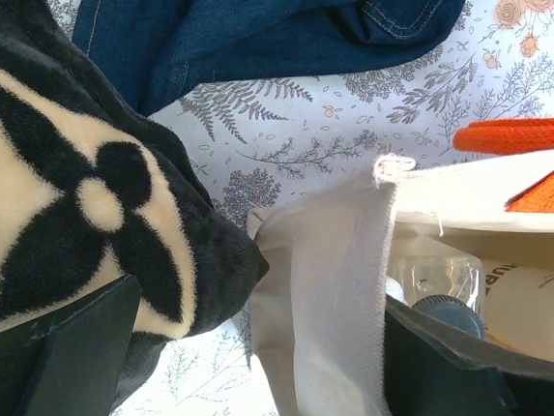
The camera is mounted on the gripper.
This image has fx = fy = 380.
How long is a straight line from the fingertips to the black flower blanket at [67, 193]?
about 7.6cm
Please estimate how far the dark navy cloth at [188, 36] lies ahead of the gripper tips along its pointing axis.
about 17.5cm
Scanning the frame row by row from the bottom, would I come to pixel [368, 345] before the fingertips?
yes
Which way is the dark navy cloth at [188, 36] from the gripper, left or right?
left
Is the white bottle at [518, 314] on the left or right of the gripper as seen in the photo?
right
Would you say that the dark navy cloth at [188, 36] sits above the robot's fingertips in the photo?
yes
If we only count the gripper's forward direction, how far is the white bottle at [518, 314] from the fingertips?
about 5.5cm
